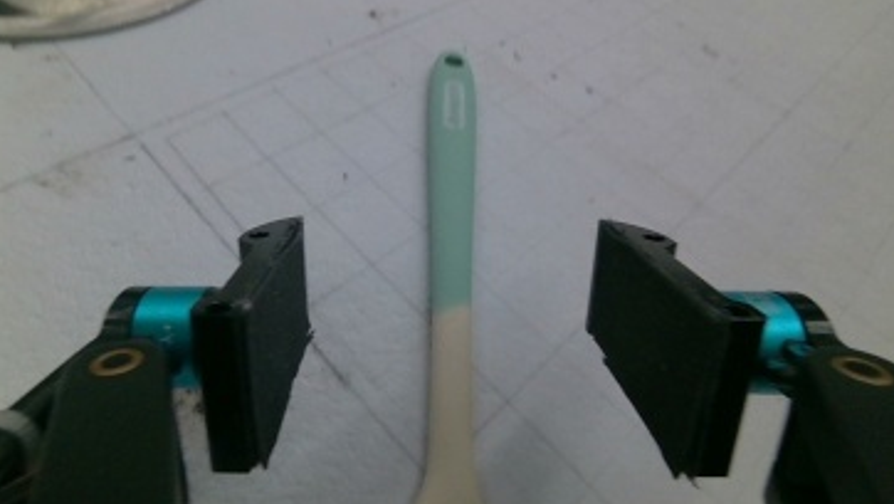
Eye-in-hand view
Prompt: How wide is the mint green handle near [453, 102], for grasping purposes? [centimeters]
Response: 1.4 centimeters

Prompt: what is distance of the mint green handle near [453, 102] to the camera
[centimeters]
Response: Roughly 18.3 centimeters from the viewpoint.

